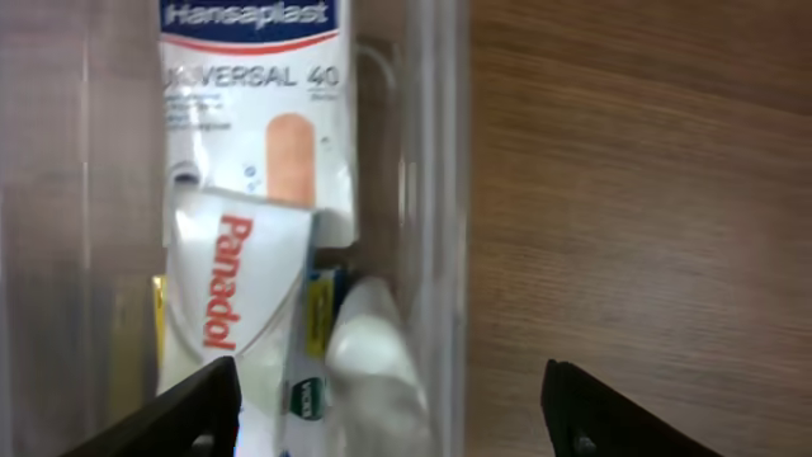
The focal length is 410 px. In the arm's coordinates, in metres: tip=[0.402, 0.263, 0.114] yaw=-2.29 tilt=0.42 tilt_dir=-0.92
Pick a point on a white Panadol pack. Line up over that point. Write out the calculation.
White Panadol pack: pixel (235, 298)
Where the gripper would land: (383, 290)
Gap right in the picture ≈ -0.052 m
Gap up in the picture ≈ 0.010 m
Picture right, in the arm's axes = (cos(yaw), sin(yaw)) = (cos(-2.29), sin(-2.29)) = (-0.659, -0.752)
Picture up, in the arm's axes = (-sin(yaw), cos(yaw)) = (0.752, -0.659)
Move = gap right * picture right + gap up * picture up = -0.052 * (-0.659, -0.752) + 0.010 * (0.752, -0.659) = (0.042, 0.033) m
Target = tip + move = (0.402, 0.263) + (0.042, 0.033) = (0.444, 0.296) m
Distance to move = sqrt(0.042^2 + 0.033^2) = 0.053 m
Lined up before moving (within 0.02 m)? 0.053 >= 0.02, so no
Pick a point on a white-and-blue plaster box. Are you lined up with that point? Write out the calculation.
White-and-blue plaster box: pixel (260, 103)
Where the gripper would land: (383, 290)
Gap right in the picture ≈ -0.050 m
Gap up in the picture ≈ 0.083 m
Picture right, in the arm's axes = (cos(yaw), sin(yaw)) = (cos(-2.29), sin(-2.29)) = (-0.659, -0.752)
Picture up, in the arm's axes = (-sin(yaw), cos(yaw)) = (0.752, -0.659)
Move = gap right * picture right + gap up * picture up = -0.050 * (-0.659, -0.752) + 0.083 * (0.752, -0.659) = (0.095, -0.017) m
Target = tip + move = (0.402, 0.263) + (0.095, -0.017) = (0.497, 0.246) m
Distance to move = sqrt(0.095^2 + (-0.017)^2) = 0.097 m
Lined up (within 0.02 m)? 0.097 >= 0.02, so no
